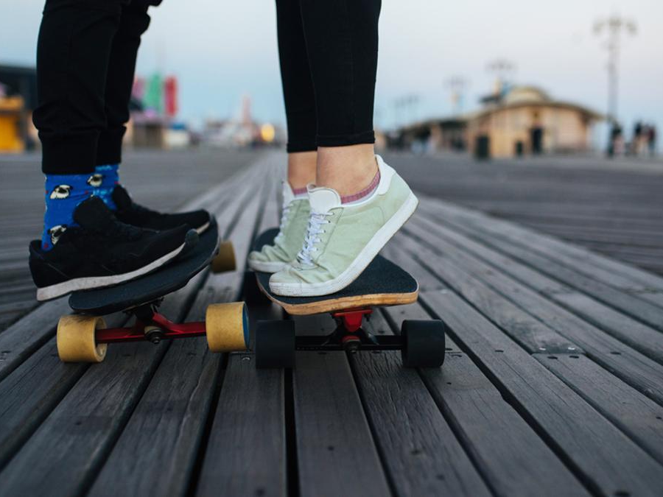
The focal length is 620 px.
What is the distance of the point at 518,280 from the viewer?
87.8 inches

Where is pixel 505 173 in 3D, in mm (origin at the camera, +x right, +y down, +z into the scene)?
(3258, -1404, 11490)

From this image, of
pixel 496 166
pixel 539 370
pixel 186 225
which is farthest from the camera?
pixel 496 166

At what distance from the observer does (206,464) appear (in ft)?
2.92

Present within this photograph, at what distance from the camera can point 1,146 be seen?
38.6 metres

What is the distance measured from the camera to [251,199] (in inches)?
200

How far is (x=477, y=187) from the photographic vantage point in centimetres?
763

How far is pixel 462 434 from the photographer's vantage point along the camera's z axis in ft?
3.21

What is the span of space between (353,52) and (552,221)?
3102mm

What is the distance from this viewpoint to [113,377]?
49.1 inches

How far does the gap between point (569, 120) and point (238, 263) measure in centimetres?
5247

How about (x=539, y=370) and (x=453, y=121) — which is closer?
(x=539, y=370)

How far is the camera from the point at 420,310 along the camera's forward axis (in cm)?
179

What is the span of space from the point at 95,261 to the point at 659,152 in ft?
114

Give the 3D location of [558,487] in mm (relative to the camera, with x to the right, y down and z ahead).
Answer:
(305, 321, 822)

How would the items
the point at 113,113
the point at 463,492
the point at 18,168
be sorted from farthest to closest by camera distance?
the point at 18,168
the point at 113,113
the point at 463,492

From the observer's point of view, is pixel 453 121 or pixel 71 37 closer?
pixel 71 37

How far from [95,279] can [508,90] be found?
54960 millimetres

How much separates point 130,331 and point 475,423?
761 mm

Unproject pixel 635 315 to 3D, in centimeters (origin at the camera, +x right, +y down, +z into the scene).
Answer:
(87, 19, 175)

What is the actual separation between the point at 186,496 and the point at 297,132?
1216mm

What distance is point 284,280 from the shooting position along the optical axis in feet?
4.25

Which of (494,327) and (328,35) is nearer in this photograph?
(328,35)
